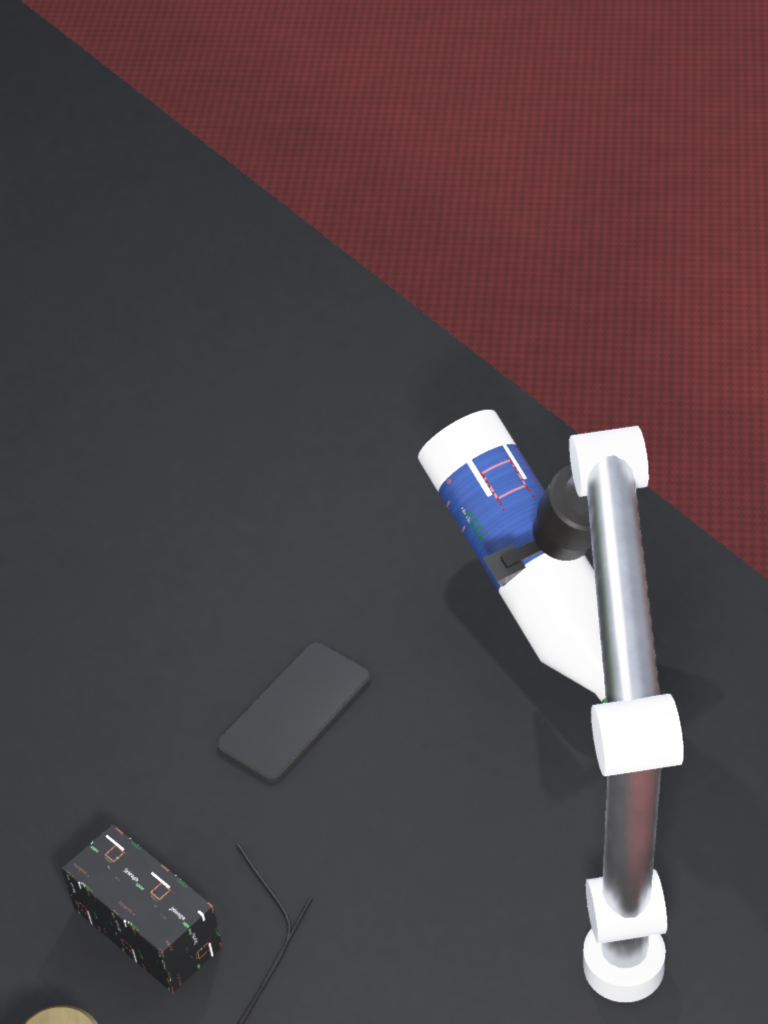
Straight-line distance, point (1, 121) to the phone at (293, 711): 3.4 feet.
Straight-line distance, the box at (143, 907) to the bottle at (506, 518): 1.6 feet.
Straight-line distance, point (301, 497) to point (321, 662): 0.8 feet.
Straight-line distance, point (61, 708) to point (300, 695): 0.8 feet.
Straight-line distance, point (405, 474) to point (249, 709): 1.1 feet.
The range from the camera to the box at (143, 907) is 6.2 feet.
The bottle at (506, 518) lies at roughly 6.7 feet from the camera.
